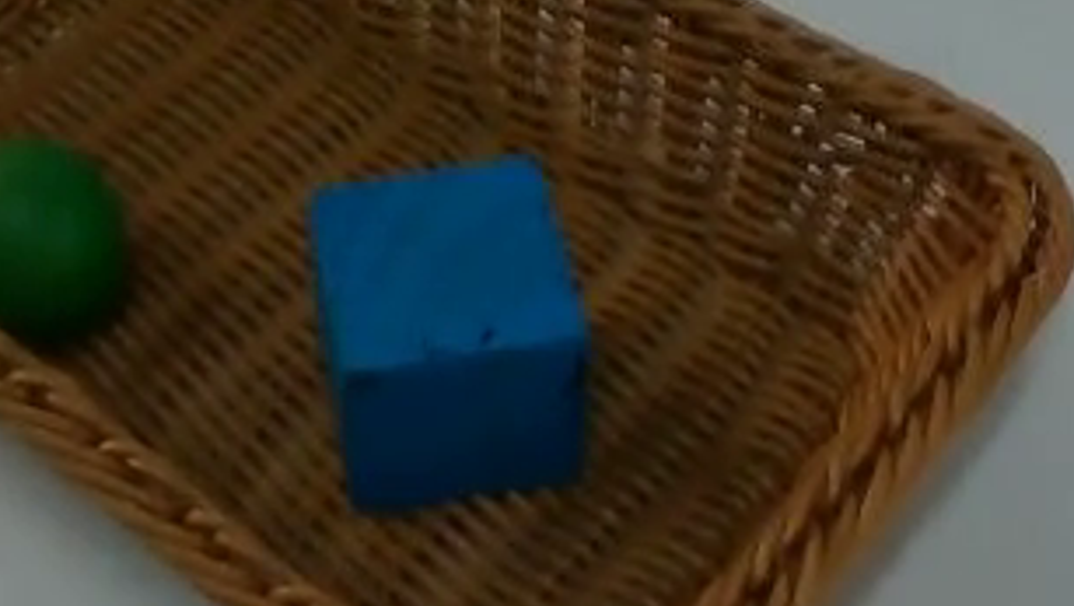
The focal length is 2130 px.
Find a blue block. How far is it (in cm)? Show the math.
Pixel: (456, 334)
Opposite edges: (428, 174), (480, 492)
Size in the image = √((480 − 428)² + (492 − 174)²) = 322 px
Physical size ≈ 6.8 cm
Depth = focal length × physical size / size in the image = 2130 × 6.8 / 322 = 45.0 cm
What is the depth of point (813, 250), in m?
0.488
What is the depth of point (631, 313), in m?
0.492
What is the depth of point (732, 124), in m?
0.487
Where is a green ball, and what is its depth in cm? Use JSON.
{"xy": [29, 218], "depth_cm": 46.5}
